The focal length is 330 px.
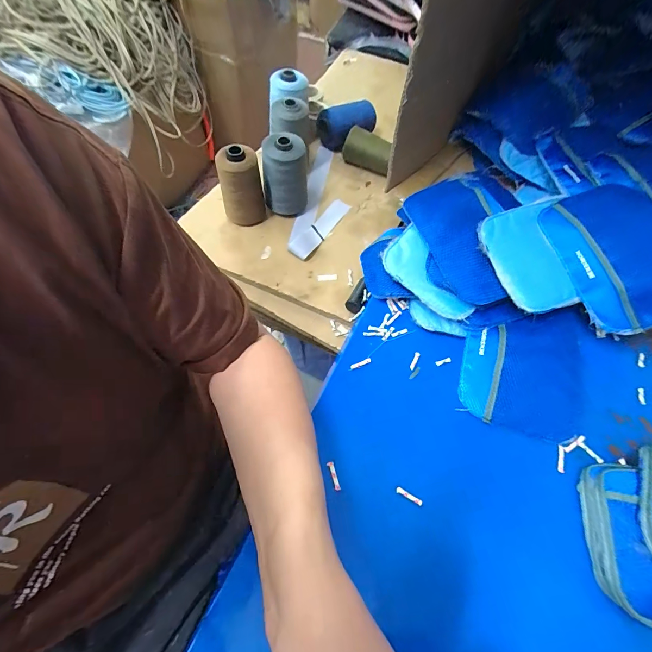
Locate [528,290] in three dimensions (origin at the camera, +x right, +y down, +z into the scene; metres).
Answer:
(0.264, -0.046, 0.436)

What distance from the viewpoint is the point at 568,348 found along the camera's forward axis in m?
0.445

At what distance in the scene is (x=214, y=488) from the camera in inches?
15.41

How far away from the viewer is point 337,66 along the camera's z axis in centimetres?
85.4

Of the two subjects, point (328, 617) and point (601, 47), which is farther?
point (601, 47)

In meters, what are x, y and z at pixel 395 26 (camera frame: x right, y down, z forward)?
(0.181, -0.775, 0.864)

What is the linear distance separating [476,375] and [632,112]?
0.491 m

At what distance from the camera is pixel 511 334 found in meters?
0.436

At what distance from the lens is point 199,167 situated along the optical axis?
4.851 ft

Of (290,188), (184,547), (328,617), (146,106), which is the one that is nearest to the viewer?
(328,617)

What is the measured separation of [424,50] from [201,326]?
0.404 meters

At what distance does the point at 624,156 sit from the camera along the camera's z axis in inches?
19.73

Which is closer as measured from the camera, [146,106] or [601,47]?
[601,47]

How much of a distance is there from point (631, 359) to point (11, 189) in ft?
2.154

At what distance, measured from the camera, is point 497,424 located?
40.2 centimetres

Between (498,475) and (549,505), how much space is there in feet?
0.185

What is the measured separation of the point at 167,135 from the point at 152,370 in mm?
1278

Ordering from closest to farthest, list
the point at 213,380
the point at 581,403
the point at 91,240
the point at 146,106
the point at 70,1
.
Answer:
the point at 91,240
the point at 213,380
the point at 581,403
the point at 70,1
the point at 146,106

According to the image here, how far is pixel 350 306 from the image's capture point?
1.570ft

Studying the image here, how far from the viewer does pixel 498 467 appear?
39.0 cm

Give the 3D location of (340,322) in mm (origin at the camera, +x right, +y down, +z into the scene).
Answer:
(22, -5, 493)

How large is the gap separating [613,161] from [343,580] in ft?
2.147
